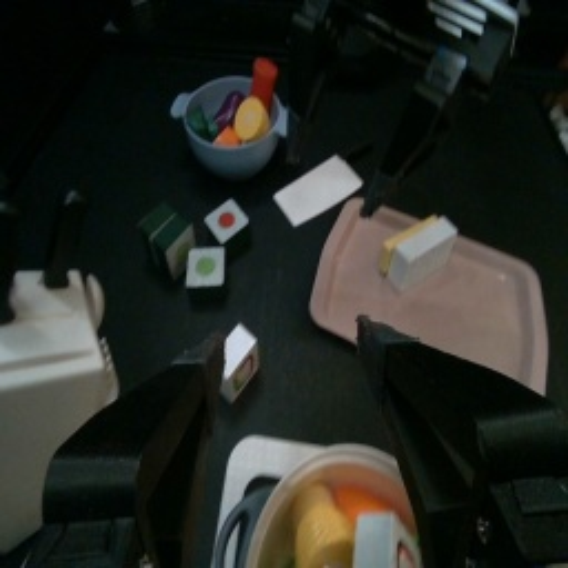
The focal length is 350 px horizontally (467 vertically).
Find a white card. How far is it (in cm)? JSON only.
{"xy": [318, 191], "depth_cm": 42.0}
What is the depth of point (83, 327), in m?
0.21
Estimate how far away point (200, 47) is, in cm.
57.2
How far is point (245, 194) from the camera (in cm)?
41.8
